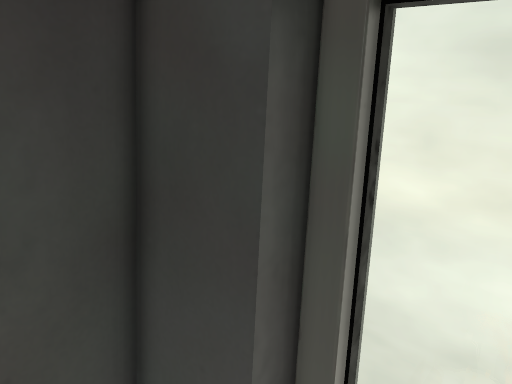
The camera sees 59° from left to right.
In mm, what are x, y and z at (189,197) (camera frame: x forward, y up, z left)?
(479, -6, 71)

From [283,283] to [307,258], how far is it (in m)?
0.042

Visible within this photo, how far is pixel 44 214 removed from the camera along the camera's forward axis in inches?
17.51

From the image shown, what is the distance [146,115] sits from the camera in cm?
50.3

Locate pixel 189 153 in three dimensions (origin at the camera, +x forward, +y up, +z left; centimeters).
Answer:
(47.1, 4.0, 6.9)

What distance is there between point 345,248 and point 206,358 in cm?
19.4

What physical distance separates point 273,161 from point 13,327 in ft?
0.978

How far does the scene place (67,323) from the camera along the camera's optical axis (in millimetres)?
485

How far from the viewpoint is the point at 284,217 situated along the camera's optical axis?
0.461 metres

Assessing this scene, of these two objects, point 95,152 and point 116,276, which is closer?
point 95,152

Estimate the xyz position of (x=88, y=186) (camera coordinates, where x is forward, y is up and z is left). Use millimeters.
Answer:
(479, 6, 178)

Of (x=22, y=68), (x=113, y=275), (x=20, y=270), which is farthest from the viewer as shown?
(x=113, y=275)

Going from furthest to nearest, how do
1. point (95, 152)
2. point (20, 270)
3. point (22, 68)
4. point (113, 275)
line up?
point (113, 275) → point (95, 152) → point (20, 270) → point (22, 68)

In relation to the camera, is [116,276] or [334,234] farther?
[116,276]

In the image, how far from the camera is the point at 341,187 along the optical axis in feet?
1.527

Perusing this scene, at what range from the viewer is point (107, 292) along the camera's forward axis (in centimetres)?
52.1

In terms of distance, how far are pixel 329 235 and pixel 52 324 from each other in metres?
0.304

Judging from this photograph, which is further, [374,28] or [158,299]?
[158,299]

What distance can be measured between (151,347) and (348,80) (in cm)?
38.6

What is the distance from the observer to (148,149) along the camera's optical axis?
50.9cm

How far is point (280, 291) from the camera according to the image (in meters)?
0.478

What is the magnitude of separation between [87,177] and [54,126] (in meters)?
0.064

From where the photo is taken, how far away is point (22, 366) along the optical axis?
45.1cm
